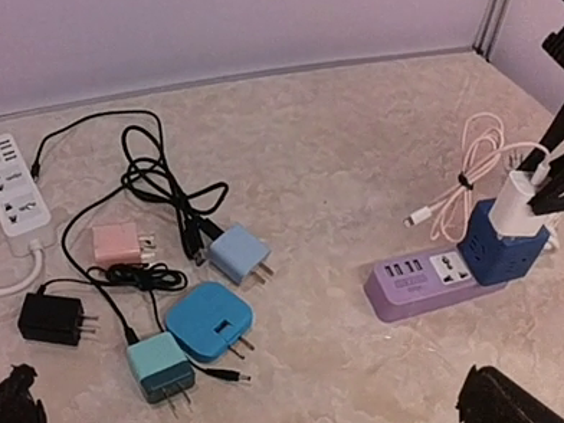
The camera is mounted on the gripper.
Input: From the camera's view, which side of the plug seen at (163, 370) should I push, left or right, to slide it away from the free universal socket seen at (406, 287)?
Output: right
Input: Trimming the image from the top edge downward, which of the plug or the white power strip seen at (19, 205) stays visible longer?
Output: the plug
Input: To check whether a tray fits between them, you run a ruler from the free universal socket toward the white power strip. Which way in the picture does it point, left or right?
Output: left
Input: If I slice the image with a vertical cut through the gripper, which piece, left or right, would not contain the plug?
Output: right
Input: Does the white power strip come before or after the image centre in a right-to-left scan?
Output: after
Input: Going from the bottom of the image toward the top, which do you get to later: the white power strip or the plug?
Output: the white power strip
